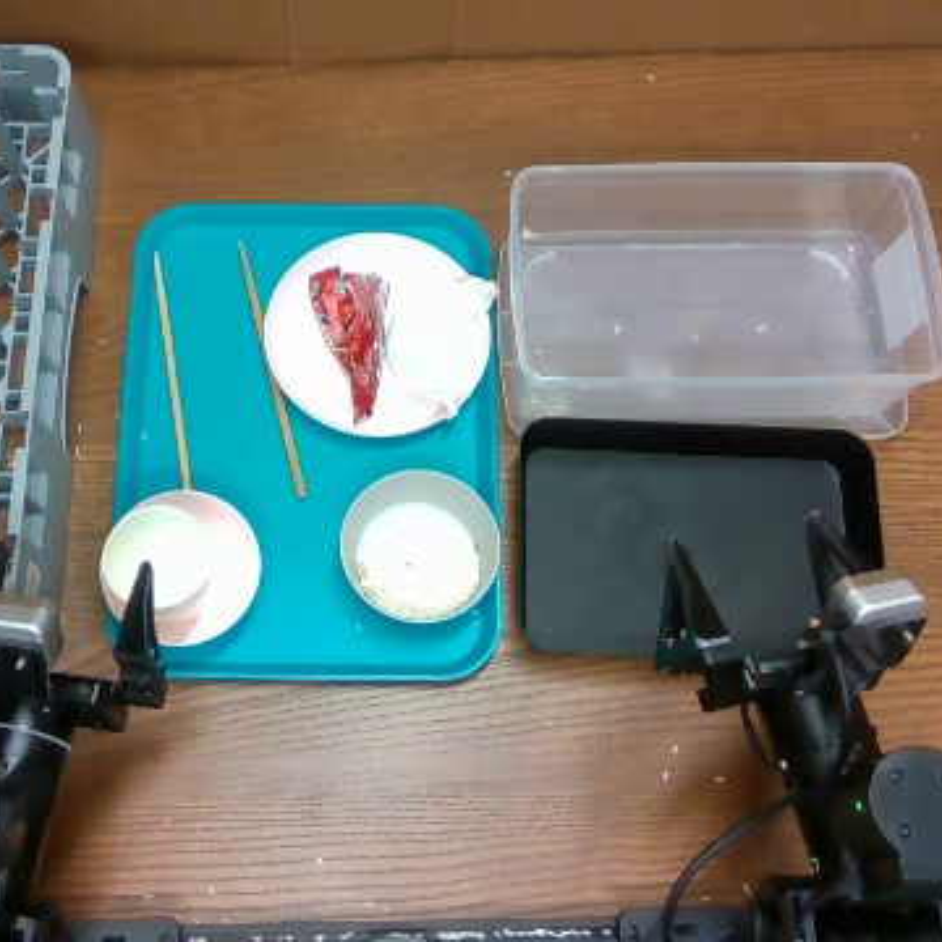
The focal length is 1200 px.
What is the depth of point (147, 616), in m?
0.749
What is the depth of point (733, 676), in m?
0.677
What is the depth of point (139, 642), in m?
0.701
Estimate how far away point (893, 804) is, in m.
0.585
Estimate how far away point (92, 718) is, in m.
0.714
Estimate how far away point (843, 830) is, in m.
0.622
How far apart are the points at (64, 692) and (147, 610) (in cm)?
8.3
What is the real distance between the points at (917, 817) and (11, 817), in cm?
45.2
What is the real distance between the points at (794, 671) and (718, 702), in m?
0.049
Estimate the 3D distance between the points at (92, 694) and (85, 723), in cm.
5.3
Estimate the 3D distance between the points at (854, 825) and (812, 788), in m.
0.058
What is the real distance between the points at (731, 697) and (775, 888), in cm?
12.0
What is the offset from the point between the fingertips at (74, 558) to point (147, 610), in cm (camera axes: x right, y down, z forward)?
4.9, 3.2, -1.3
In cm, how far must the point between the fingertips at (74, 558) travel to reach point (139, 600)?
6.4
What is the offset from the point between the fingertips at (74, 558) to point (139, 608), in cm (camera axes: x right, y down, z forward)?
4.8, 2.7, -4.1
